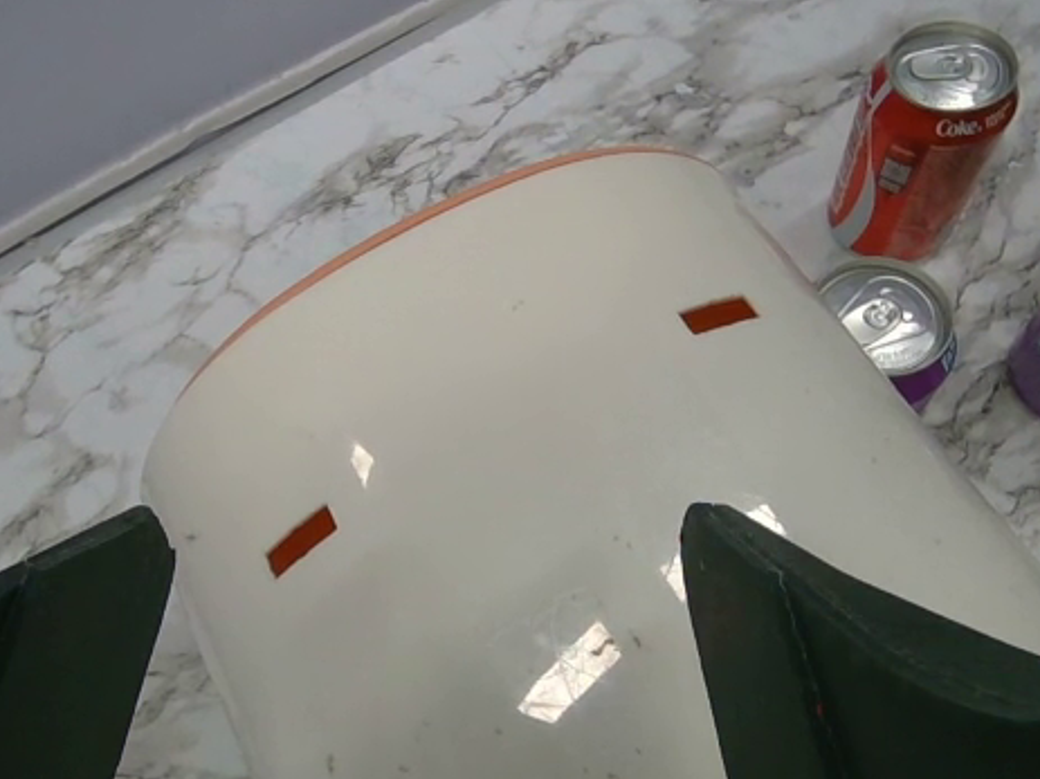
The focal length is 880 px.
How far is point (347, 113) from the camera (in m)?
0.591
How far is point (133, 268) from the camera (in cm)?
56.5
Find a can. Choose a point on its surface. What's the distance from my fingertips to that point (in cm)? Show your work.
Where the fingertips would meet: at (423, 525), depth: about 14.9 cm
Can: at (940, 99), depth: about 38.0 cm
Forward = object depth - fingertip depth = 38.0 - 14.9 = 23.1 cm
Right of the fingertips: about 21.3 cm
Down from the fingertips: about -15.6 cm
Total distance = sqrt(forward^2 + right^2 + down^2) = sqrt(23.1^2 + 21.3^2 + (-15.6)^2) = 35.1 cm
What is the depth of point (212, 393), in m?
0.224
